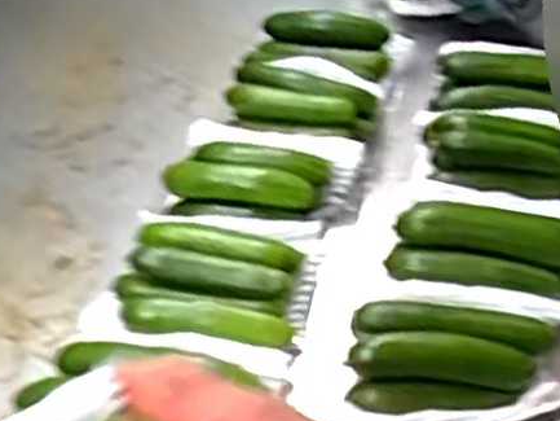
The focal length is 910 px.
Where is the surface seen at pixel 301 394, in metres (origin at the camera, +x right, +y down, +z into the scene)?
(0.016, 0.134, 0.667)

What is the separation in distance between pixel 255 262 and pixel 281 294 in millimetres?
38

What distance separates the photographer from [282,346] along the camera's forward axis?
26.38 inches

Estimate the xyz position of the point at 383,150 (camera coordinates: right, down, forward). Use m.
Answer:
(0.099, -0.057, 0.868)

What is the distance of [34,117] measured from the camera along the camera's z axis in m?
0.97

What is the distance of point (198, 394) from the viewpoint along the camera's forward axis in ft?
1.03

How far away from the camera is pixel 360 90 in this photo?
33.65 inches

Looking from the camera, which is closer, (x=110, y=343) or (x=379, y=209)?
(x=110, y=343)

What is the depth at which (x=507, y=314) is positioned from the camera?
643 millimetres

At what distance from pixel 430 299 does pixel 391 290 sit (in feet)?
0.10

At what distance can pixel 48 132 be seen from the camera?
95.4 cm

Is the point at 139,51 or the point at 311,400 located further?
the point at 139,51

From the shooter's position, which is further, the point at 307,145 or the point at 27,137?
the point at 27,137

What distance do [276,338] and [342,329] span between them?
53mm

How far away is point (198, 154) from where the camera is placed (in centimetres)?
76.0

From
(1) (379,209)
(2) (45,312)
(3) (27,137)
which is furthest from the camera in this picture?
(3) (27,137)

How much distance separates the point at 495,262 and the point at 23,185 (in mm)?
439

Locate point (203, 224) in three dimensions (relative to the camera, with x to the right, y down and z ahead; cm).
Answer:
(-6.0, 1.1, 72.6)

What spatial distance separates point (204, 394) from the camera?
0.31m

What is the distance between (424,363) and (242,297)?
0.475 feet

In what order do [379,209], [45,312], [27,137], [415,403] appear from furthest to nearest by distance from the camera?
[27,137] → [379,209] → [45,312] → [415,403]

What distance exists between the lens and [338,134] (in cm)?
82.5

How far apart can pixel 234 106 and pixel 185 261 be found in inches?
8.92
